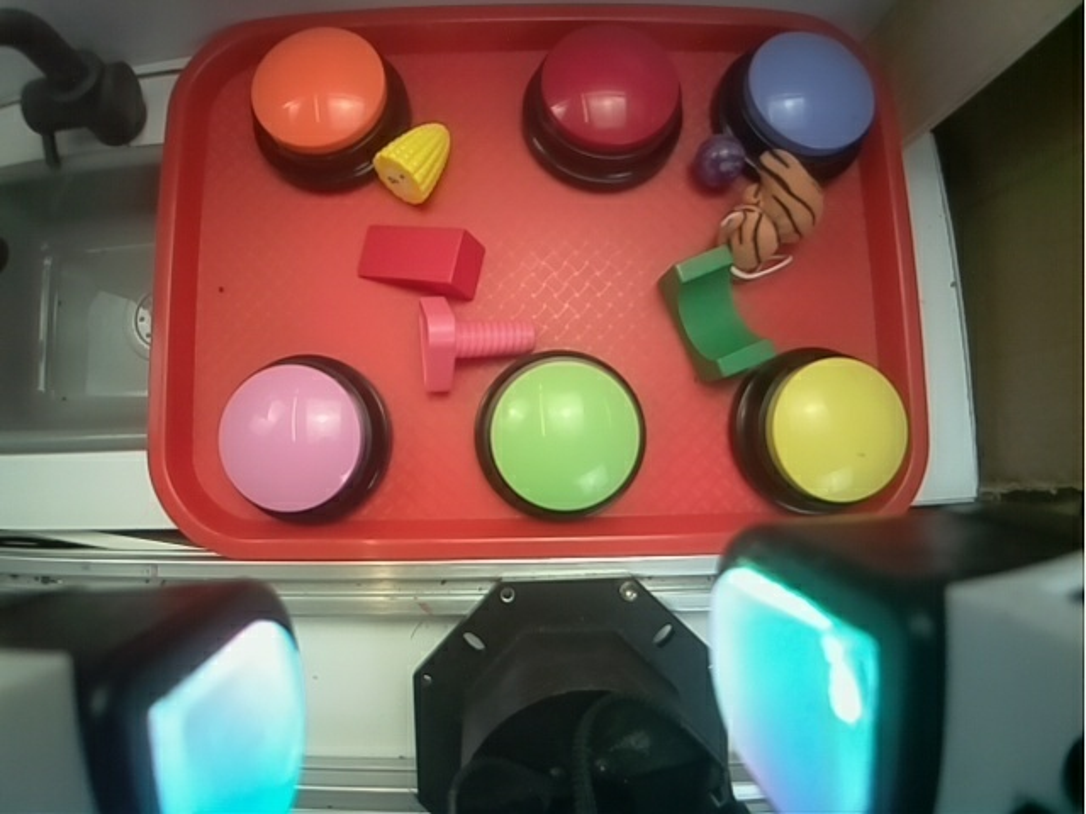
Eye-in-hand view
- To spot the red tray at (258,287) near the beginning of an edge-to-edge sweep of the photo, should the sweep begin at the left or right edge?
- left
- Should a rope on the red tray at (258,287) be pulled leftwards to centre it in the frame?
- no
